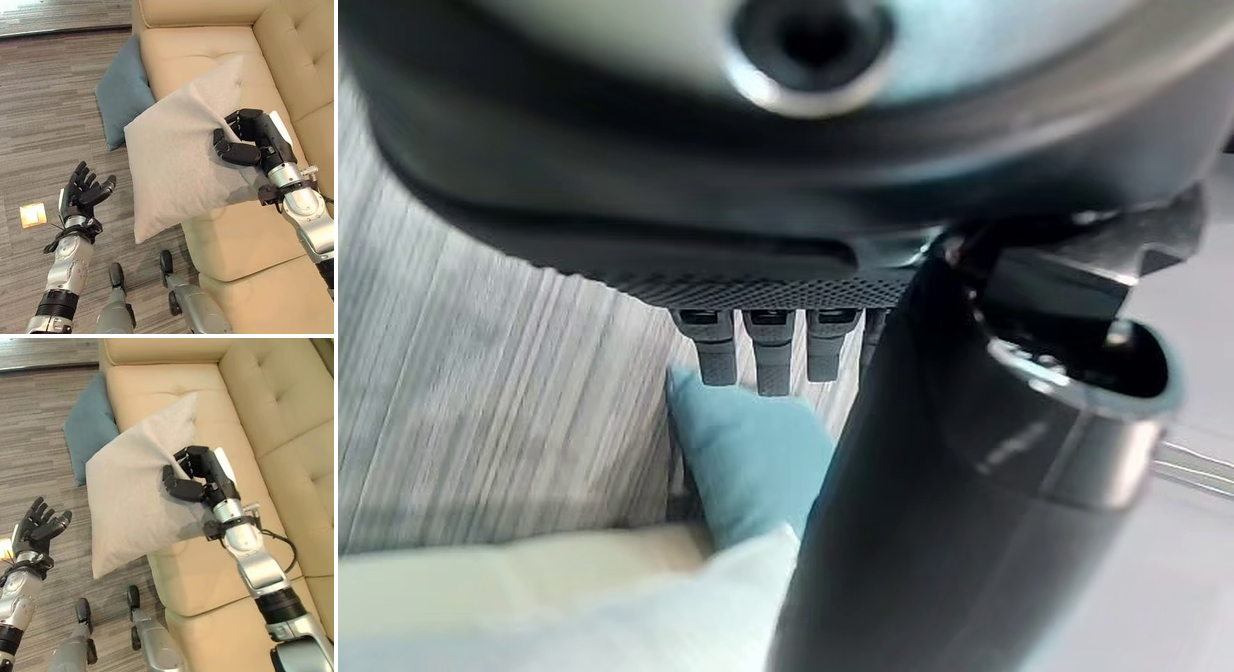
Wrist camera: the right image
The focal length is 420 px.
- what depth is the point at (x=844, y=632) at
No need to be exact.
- 78 mm from the camera.
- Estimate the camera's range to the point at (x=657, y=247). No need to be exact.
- That's 67 mm.
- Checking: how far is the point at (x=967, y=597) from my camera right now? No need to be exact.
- The depth is 62 mm.
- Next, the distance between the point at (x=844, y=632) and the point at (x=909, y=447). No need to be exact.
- Close to 42 mm.
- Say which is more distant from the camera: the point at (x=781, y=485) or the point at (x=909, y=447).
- The point at (x=781, y=485) is further away.
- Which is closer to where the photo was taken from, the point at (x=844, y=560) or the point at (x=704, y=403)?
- Pretty sure it's the point at (x=844, y=560).
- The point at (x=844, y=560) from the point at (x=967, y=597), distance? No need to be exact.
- That's roughly 21 mm.
